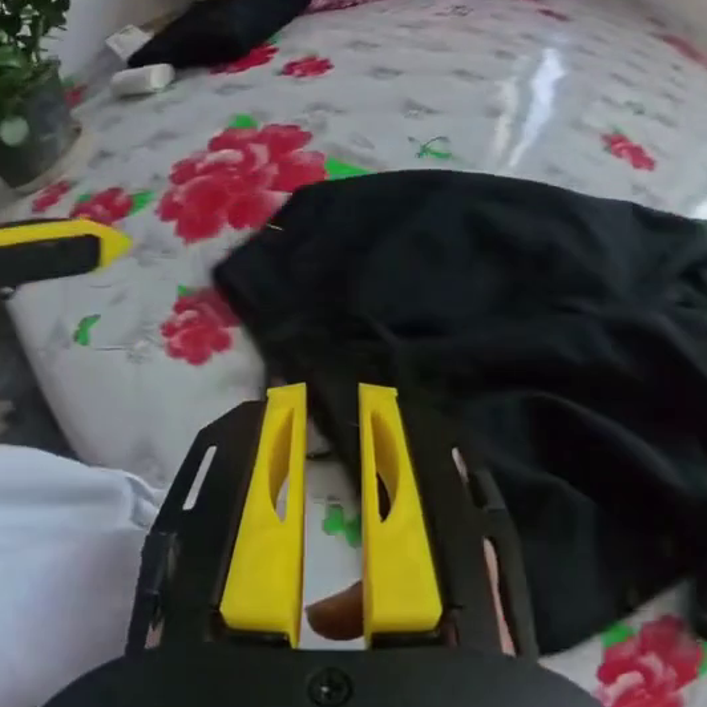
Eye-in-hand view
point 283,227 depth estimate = 0.280 m.
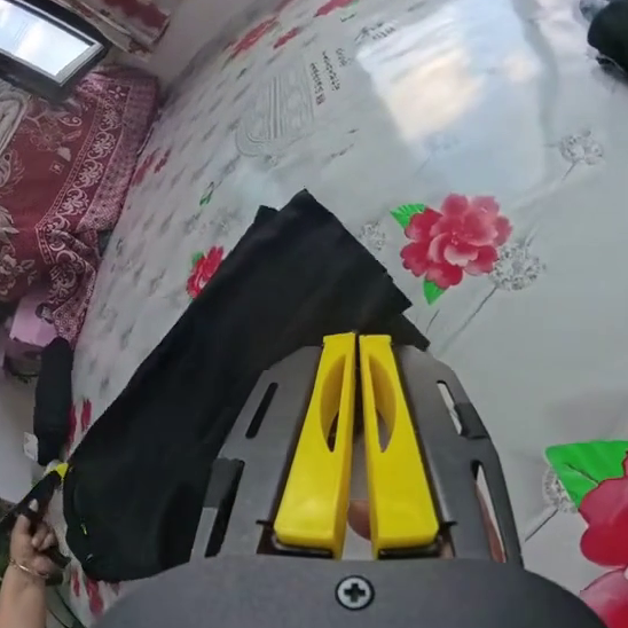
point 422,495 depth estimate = 0.060 m.
